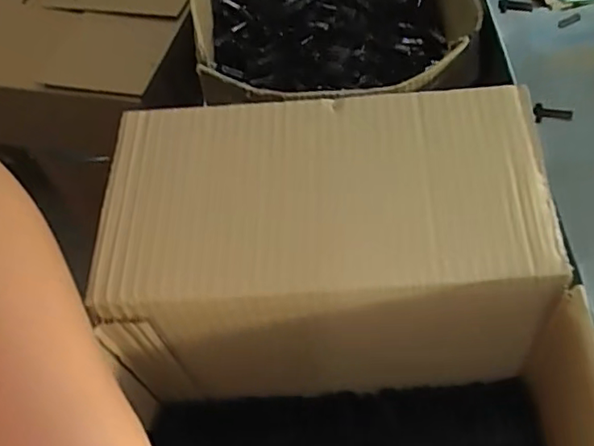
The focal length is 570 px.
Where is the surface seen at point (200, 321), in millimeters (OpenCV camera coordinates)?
(-54, 56, 336)

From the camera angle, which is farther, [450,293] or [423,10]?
[423,10]

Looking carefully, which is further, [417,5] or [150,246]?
[417,5]

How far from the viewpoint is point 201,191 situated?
42.4 cm

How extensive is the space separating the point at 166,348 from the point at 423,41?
0.409m

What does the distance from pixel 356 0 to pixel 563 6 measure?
225mm

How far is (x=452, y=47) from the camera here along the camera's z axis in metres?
0.485

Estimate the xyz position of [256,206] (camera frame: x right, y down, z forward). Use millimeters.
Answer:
(-29, -13, 427)

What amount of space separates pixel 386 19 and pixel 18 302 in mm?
466

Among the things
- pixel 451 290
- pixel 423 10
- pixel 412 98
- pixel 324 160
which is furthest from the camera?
pixel 423 10

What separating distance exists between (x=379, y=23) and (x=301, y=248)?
0.291 meters

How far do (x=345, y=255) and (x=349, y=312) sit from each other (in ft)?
0.360

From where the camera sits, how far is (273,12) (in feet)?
2.078

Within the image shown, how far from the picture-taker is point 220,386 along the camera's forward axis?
41.2 centimetres

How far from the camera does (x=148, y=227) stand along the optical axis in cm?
43.7

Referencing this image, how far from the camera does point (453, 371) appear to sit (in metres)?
0.386

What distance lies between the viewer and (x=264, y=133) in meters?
0.390

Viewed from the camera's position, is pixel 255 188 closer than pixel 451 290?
No

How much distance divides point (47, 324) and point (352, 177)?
214 millimetres

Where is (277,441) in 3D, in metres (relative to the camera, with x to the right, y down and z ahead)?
(-0.013, 0.152, 0.405)

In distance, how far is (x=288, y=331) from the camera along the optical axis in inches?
13.73

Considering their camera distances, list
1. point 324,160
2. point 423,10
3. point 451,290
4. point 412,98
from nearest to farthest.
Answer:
point 451,290 < point 412,98 < point 324,160 < point 423,10

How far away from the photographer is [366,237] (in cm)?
42.6
